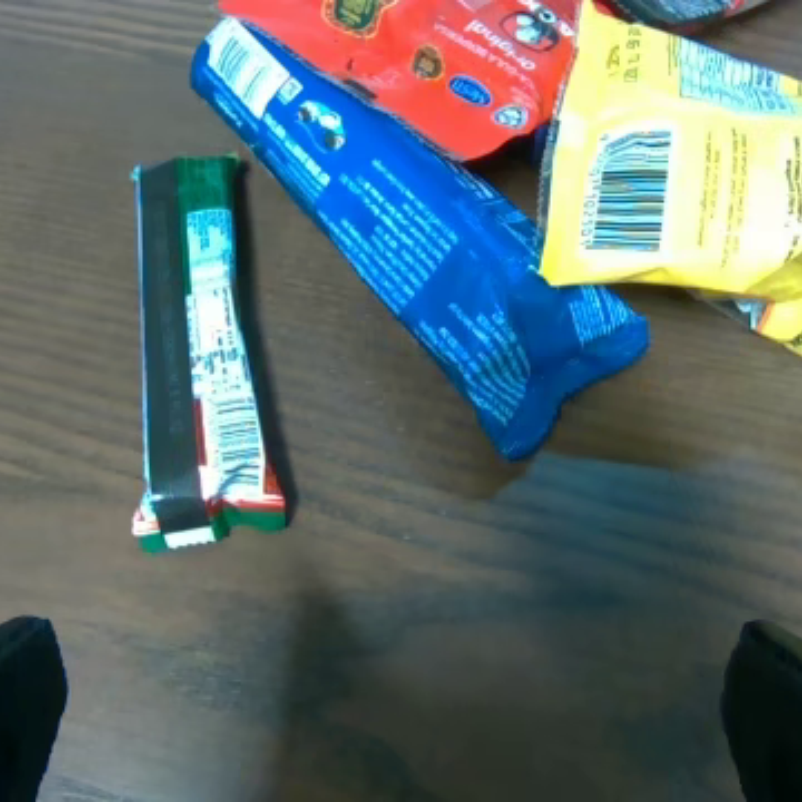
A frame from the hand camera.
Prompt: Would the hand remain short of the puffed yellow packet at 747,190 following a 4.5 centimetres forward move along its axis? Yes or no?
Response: Yes

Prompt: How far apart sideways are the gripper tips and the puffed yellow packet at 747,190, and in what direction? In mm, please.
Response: It comes to 90 millimetres right.

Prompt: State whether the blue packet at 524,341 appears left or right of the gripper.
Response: My answer: right.

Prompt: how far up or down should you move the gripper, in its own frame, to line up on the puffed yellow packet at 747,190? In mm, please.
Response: You'd move 41 millimetres up.

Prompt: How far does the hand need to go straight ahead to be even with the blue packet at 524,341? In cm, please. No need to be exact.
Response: About 10 centimetres along the axis.

